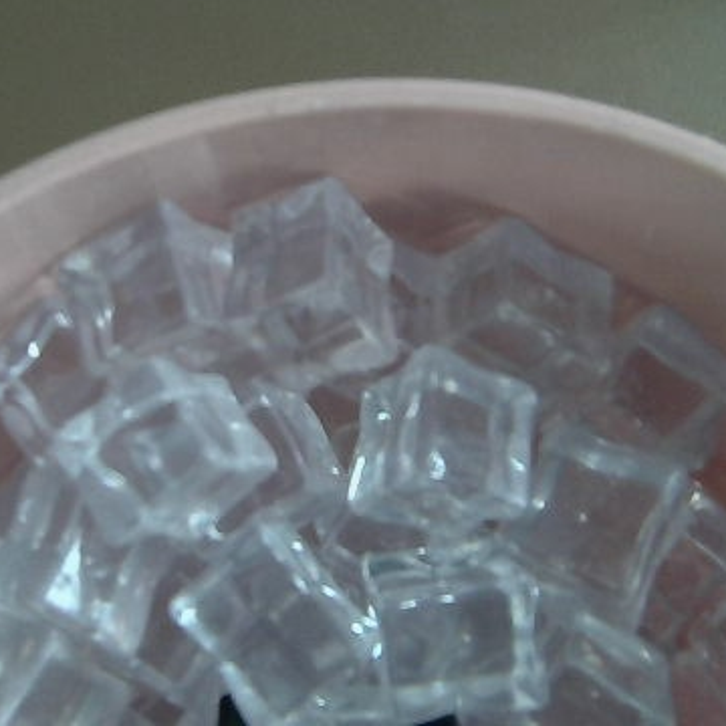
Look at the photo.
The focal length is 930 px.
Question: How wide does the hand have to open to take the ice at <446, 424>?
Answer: 3 cm.

